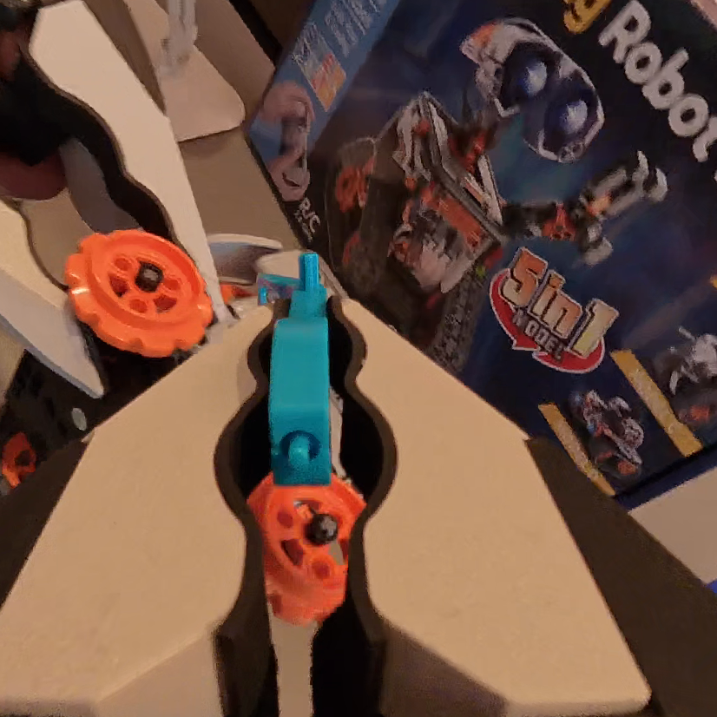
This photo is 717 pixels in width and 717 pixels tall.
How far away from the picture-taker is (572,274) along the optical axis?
30.1cm

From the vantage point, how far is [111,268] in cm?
18.0

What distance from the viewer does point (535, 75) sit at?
305 mm

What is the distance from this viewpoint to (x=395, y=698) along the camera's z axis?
0.238 ft
